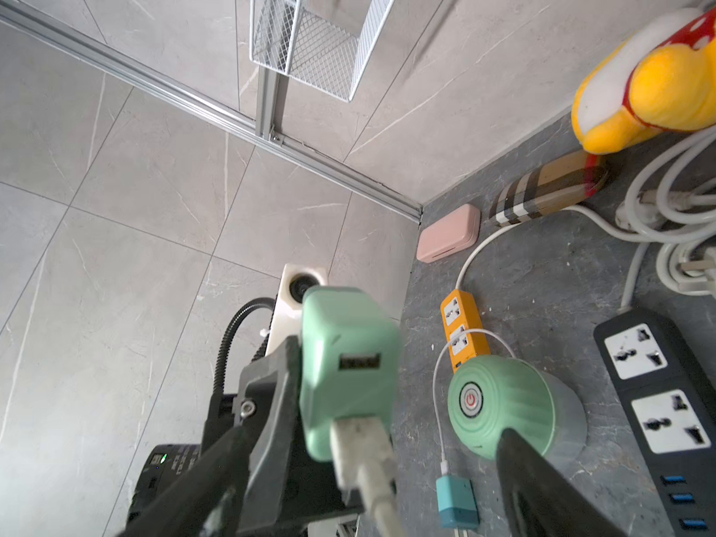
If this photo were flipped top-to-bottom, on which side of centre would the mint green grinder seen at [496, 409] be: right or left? right
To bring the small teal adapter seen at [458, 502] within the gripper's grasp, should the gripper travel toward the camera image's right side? yes
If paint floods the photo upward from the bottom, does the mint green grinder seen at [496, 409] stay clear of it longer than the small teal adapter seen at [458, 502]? yes
